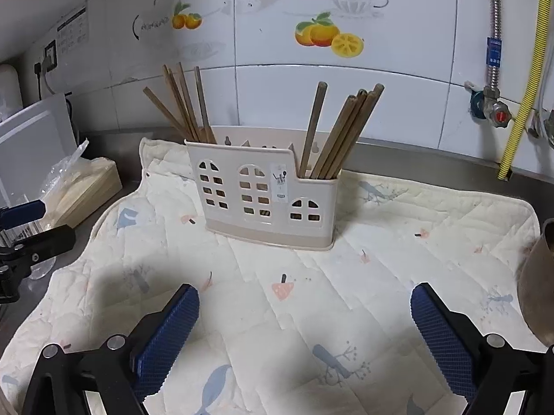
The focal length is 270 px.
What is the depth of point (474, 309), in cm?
26.1
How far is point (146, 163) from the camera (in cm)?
46.4
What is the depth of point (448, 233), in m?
0.371
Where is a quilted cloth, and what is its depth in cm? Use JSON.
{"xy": [304, 370], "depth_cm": 21.8}
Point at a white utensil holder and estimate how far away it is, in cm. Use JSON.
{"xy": [254, 197], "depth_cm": 32.2}
